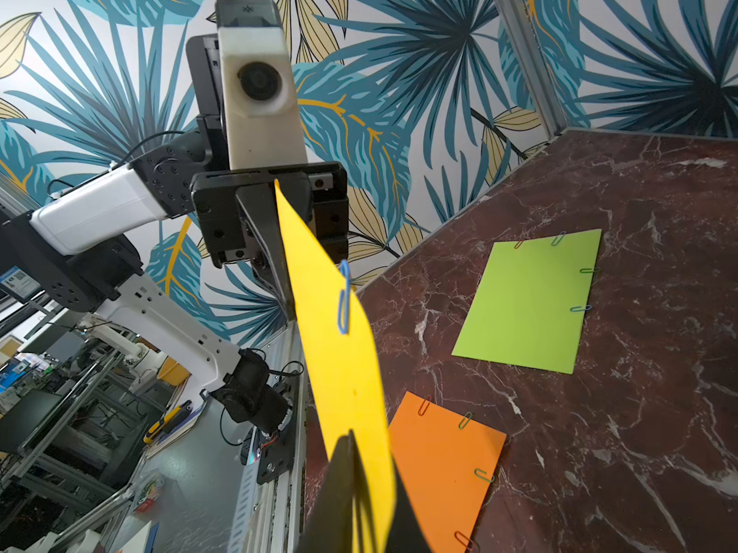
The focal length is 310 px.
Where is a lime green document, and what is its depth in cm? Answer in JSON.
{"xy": [521, 327], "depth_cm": 40.0}
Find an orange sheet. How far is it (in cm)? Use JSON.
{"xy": [438, 452], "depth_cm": 35.6}
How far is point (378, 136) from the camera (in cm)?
68.7
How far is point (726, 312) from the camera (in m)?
0.279
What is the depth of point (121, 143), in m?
0.638
